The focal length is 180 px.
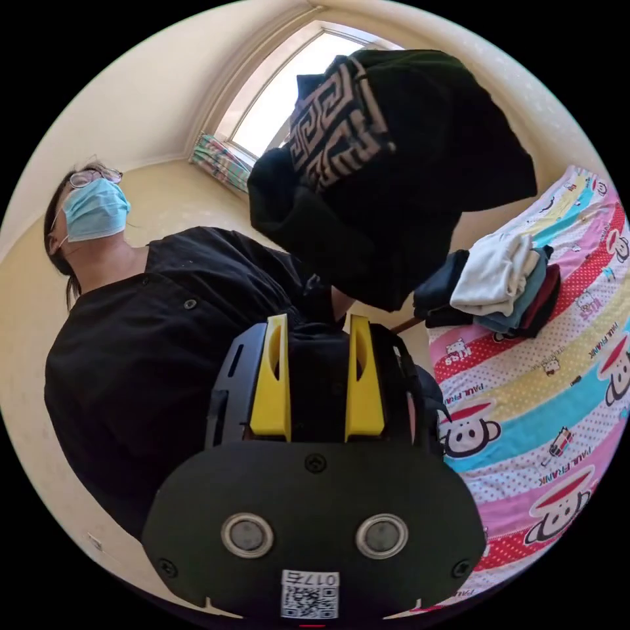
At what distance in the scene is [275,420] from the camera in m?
0.061

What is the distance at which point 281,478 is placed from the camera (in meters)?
0.040

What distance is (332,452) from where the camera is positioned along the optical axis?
0.046m

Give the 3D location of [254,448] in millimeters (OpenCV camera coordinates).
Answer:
(-18, 39, 47)

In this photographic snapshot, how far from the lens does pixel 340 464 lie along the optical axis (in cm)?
4.3

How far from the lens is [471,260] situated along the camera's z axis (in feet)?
1.449

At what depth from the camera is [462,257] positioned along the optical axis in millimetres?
498

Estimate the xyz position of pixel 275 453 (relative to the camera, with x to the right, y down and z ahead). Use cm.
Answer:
(-1.1, 3.9, 4.6)

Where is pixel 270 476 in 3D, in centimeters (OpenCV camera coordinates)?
(-1.2, 4.4, 4.0)

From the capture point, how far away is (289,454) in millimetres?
46

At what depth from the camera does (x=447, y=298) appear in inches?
21.17

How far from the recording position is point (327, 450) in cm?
4.7
